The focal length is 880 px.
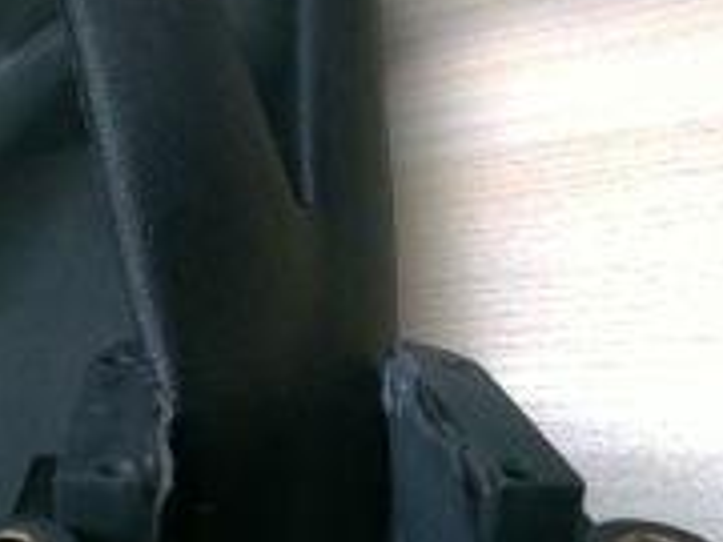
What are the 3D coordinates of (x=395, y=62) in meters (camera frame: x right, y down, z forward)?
(0.006, -0.041, 0.182)

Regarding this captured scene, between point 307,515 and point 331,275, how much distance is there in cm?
2.9

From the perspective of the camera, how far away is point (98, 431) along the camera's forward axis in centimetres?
7.5

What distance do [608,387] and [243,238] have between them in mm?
58

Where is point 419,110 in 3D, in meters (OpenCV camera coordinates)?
(0.010, -0.030, 0.171)

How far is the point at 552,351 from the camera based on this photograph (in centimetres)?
12.9

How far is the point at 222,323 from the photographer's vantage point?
0.088m

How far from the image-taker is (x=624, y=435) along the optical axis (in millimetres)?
118

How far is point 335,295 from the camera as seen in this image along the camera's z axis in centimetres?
10.1

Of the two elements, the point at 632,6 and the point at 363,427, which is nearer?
the point at 363,427

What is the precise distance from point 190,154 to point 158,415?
0.028 meters

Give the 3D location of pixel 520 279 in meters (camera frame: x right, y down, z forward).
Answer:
(0.023, 0.002, 0.139)

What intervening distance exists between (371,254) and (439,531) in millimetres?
42

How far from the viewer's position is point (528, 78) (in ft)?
0.542

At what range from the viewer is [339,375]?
9.6 centimetres

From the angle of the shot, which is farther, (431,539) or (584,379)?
(584,379)

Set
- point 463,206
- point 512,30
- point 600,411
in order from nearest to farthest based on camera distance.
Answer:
1. point 600,411
2. point 463,206
3. point 512,30

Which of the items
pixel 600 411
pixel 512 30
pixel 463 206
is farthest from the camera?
pixel 512 30

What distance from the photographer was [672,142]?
0.476 feet

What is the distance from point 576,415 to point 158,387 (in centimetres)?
6.2

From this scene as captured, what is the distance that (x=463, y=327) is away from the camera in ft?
0.450

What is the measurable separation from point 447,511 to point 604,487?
1.64 inches

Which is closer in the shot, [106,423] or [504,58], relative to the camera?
[106,423]
